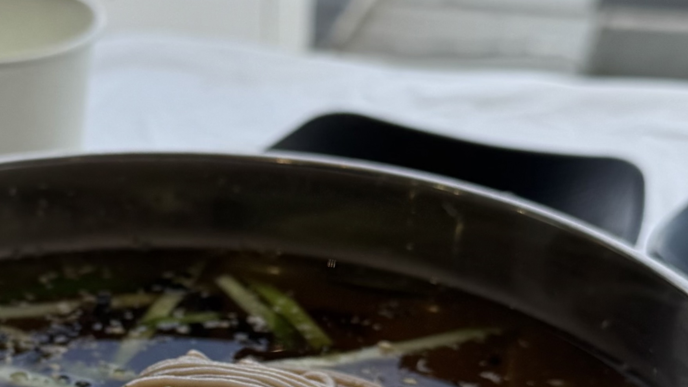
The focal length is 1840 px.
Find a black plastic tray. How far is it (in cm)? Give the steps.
Location: (486, 168)
Opposite edges: (295, 130), (641, 202)
Apparent size = √((641 - 295)² + (202 - 130)²) = 353 px
Physical size ≈ 9.1 cm
Depth = focal length × physical size / apparent size = 1840 × 9.1 / 353 = 47.4 cm
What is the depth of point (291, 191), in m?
0.434
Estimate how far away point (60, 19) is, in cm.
54.7
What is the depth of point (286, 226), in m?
0.439
